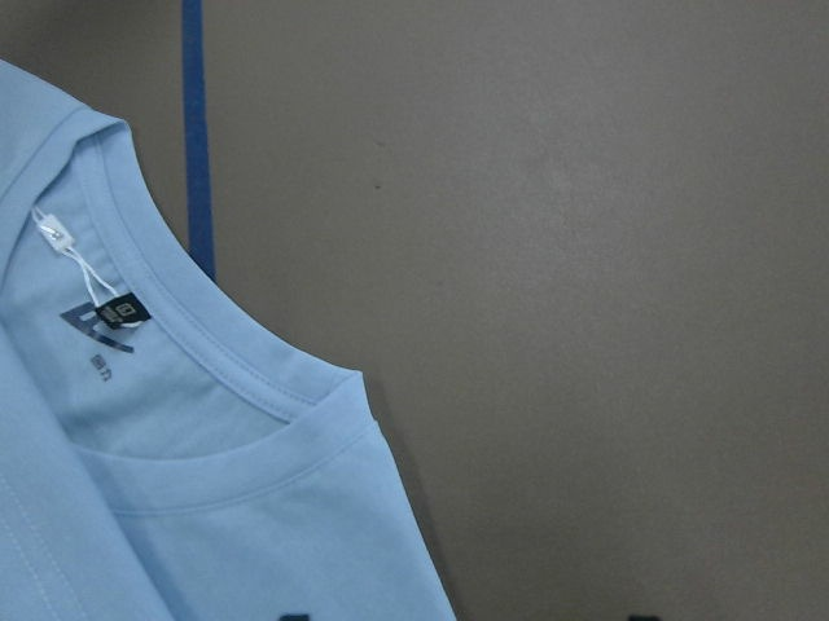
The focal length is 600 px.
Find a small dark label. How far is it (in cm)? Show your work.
Pixel: (124, 309)
Opposite edges: (103, 319), (141, 304)
Size in pixels = √((141 - 103)² + (319 - 304)²) = 41 px
Real size ≈ 1.5 cm
Depth = focal length × real size / size in pixels = 600 × 1.5 / 41 = 22.0 cm
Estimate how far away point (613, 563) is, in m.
0.188
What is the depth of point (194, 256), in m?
0.241
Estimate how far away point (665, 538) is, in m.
0.189
